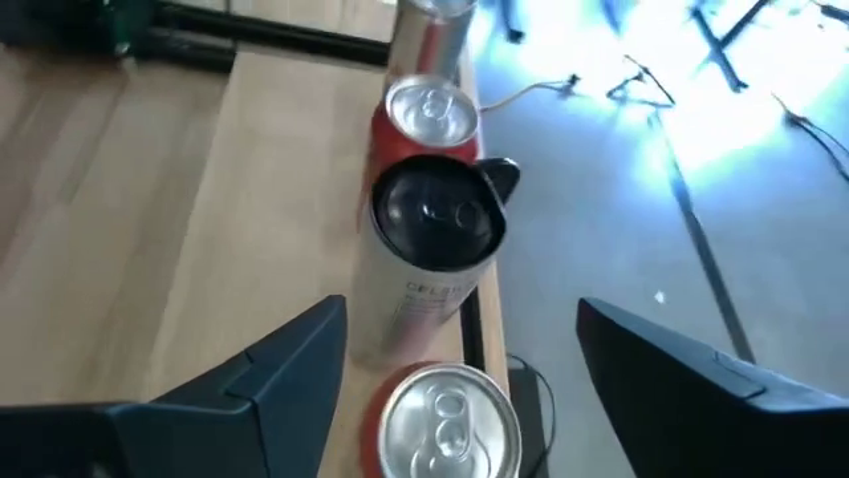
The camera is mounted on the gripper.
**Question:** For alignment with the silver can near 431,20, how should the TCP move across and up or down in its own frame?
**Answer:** It's 1.2 centimeters left and 9.2 centimeters up in the gripper's frame.

